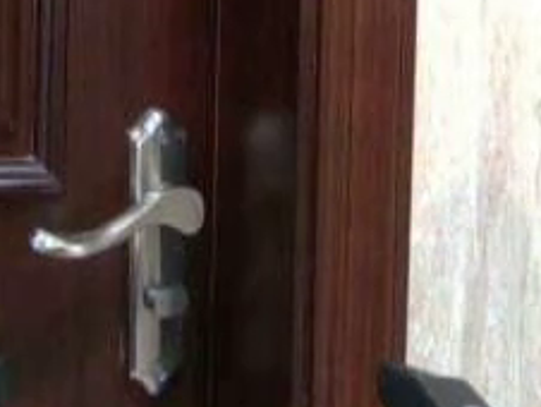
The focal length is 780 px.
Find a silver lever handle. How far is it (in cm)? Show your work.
Pixel: (173, 207)
Edge pixels: (31, 244), (202, 206)
Apparent size = sqrt((202 - 31)**2 + (244 - 206)**2) = 175 px
Real size ~ 11.4 cm
Distance = focal length * real size / apparent size = 780 * 11.4 / 175 = 50.8 cm
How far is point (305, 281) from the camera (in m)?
0.481
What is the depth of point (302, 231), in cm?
48.3
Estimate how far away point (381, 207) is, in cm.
48.1
